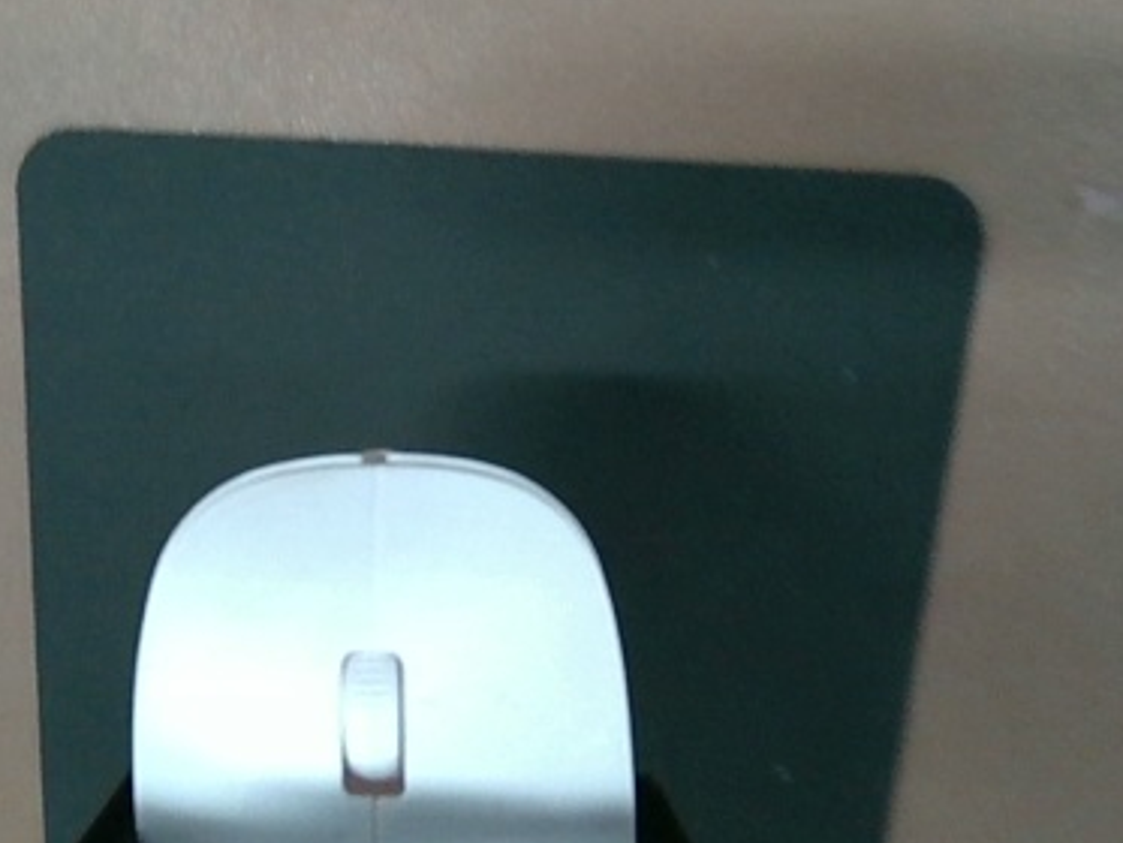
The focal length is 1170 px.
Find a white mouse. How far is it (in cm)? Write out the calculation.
Position in the image: (380, 733)
Opposite edges: (136, 791), (630, 791)
Apparent size = 630 - 136 = 494 px
Real size ≈ 5.8 cm
Depth = focal length · real size / apparent size = 1170 · 5.8 / 494 = 13.7 cm
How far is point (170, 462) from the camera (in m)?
0.215
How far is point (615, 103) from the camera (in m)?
0.191
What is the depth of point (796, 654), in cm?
20.8
